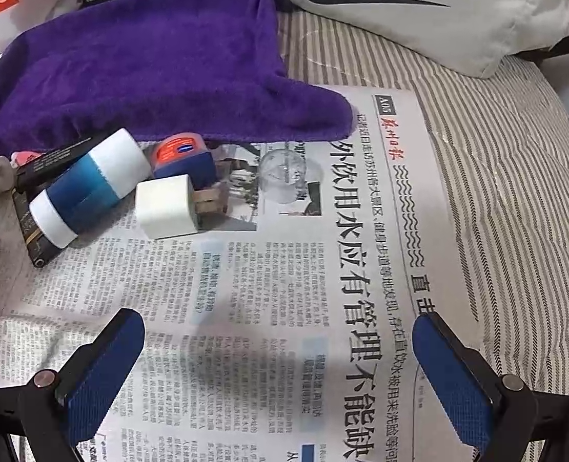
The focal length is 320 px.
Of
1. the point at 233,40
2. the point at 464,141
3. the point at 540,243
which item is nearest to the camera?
the point at 540,243

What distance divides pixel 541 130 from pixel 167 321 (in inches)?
14.42

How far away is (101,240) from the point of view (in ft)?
0.55

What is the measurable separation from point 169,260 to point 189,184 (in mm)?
43

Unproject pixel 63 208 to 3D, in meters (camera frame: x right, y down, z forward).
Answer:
(-0.122, -0.012, 0.143)

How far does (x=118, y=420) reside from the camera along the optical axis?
12.0 centimetres

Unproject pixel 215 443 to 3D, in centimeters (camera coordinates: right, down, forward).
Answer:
(-3.2, 10.0, 12.1)

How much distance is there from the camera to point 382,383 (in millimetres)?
134

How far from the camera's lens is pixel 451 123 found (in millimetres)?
219

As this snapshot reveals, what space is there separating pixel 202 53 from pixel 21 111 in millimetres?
195

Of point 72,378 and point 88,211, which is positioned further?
point 88,211

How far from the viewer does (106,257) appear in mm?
161

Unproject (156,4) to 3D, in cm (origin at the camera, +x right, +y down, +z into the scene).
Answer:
(-14.3, -25.3, 26.4)

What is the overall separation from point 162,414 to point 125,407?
0.02 m

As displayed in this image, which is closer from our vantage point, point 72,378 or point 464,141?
point 72,378

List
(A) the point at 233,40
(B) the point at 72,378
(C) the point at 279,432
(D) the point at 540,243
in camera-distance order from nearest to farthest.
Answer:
(B) the point at 72,378, (C) the point at 279,432, (D) the point at 540,243, (A) the point at 233,40

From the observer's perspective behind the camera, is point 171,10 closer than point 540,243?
No

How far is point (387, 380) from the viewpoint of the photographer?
13.4 centimetres

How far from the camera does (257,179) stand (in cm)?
18.8

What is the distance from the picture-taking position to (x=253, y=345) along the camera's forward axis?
139 mm

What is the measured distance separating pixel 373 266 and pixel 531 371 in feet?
0.42

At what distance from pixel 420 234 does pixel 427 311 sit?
0.05 m

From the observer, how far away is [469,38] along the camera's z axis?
218 mm
